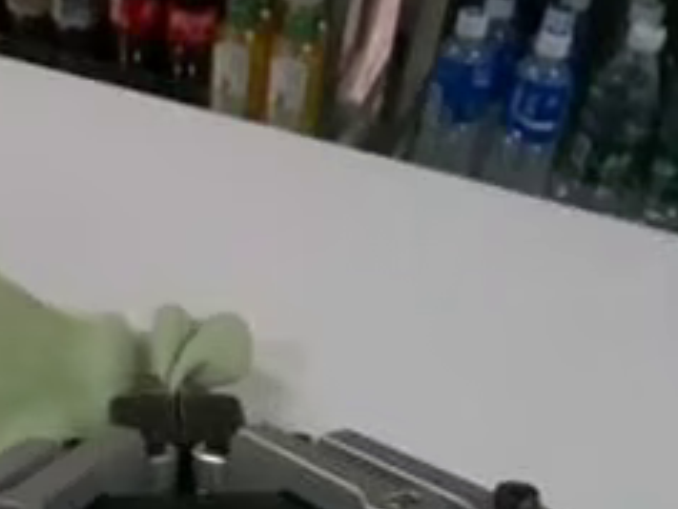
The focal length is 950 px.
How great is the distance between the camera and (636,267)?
0.303 meters

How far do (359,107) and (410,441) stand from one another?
81.4cm

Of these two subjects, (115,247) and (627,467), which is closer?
(627,467)

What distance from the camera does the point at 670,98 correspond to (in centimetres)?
101.6

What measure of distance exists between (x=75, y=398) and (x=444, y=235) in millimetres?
125

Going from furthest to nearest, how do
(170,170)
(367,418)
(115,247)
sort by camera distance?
(170,170)
(115,247)
(367,418)

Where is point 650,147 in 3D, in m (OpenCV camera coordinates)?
(0.312, -0.113, 1.051)

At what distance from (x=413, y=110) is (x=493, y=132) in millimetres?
88

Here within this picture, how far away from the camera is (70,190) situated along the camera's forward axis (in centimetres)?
29.0

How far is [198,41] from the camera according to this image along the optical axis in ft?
3.595

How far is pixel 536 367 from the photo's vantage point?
26.0 centimetres

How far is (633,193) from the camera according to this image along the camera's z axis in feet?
3.529

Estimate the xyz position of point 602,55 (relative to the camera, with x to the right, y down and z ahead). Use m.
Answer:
(0.269, -0.210, 1.057)

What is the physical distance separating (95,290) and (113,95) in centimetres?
11.2

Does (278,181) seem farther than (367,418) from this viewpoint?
Yes

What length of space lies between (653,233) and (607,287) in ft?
0.122

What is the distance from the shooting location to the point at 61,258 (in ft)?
0.865

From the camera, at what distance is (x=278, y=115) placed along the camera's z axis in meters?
1.106

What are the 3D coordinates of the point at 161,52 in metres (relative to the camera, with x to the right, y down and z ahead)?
(-0.215, -0.245, 1.124)

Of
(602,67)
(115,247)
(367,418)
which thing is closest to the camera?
(367,418)

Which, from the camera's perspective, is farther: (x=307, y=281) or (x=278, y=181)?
(x=278, y=181)

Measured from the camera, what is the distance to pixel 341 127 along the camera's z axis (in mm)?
1043

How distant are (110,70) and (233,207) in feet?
2.973
